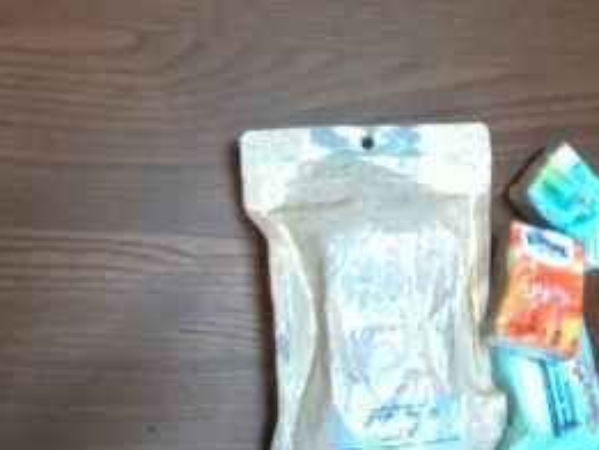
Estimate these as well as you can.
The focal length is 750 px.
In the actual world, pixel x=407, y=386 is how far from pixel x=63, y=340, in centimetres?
Between pixel x=407, y=386 and pixel x=63, y=340, the distance is 19.5 cm.
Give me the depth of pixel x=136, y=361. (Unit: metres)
Pixel x=136, y=361 appears at a camera distance of 0.432 m.
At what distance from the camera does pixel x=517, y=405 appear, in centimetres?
From the viewpoint of this photo, pixel x=517, y=405 is 45.4 cm away.
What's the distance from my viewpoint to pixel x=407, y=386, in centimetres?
The range from the camera to pixel x=407, y=386 is 43.2 cm.
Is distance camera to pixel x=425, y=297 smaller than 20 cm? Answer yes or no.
No.
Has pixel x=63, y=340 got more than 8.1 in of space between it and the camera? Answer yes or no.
Yes.
